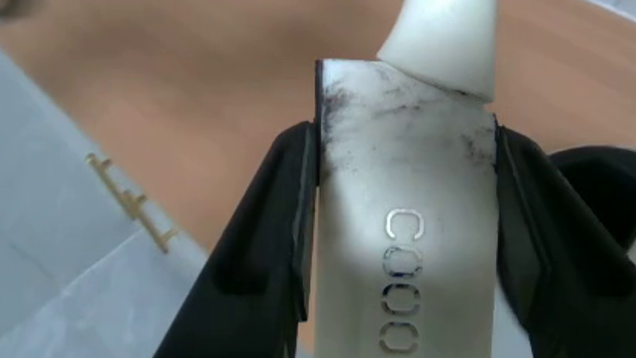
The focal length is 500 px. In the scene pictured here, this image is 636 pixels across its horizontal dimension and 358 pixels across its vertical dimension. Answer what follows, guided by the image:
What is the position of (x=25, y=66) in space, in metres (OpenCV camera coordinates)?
(-0.394, -0.153, 0.712)

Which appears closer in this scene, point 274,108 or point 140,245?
point 274,108

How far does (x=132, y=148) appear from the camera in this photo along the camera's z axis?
0.60 meters

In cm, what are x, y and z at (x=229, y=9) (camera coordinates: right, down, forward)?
(-12.9, -25.3, 75.3)

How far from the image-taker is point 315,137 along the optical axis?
12.5 centimetres

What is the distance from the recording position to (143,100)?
645 millimetres

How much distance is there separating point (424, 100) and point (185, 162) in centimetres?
48.9

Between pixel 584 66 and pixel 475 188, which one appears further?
pixel 584 66

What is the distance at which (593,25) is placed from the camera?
67.1cm

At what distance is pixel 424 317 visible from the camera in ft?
0.38

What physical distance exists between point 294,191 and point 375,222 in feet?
0.08

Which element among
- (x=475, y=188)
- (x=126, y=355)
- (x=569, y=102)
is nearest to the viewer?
(x=475, y=188)

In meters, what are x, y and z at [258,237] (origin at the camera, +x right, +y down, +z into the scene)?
(-0.010, 0.011, 0.094)

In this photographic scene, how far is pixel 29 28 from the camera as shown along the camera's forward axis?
769 millimetres

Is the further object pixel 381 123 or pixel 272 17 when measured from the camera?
pixel 272 17

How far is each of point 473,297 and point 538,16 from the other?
69.7 cm

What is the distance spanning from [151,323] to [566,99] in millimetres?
1168

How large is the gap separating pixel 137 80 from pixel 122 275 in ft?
3.01

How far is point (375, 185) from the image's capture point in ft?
0.39

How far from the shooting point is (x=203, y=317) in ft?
0.26

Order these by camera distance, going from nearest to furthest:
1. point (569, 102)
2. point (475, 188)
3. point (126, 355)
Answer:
point (475, 188) → point (569, 102) → point (126, 355)

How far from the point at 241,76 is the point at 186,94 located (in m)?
0.07

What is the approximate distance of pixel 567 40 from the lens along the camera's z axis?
2.146ft
